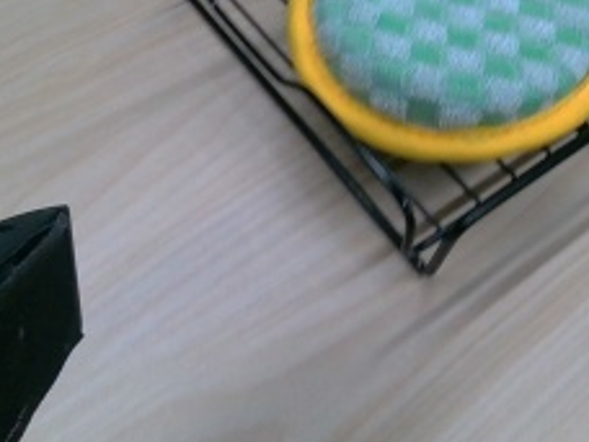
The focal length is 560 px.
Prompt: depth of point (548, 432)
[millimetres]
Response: Roughly 192mm

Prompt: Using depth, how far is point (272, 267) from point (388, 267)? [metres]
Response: Roughly 0.045m

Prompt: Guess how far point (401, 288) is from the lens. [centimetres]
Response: Roughly 21.4cm

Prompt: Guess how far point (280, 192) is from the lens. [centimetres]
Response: Roughly 23.1cm

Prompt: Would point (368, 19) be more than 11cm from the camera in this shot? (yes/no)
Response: Yes

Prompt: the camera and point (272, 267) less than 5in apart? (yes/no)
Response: No

